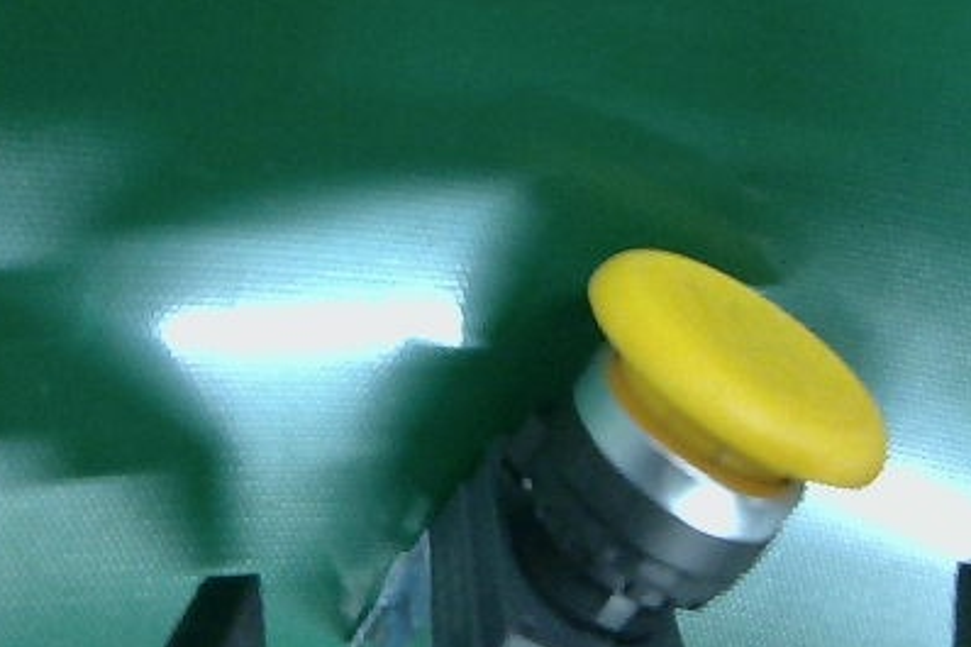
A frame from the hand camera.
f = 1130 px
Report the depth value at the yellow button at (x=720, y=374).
It's roughly 120 mm from the lens.
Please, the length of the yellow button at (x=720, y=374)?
That's around 37 mm.
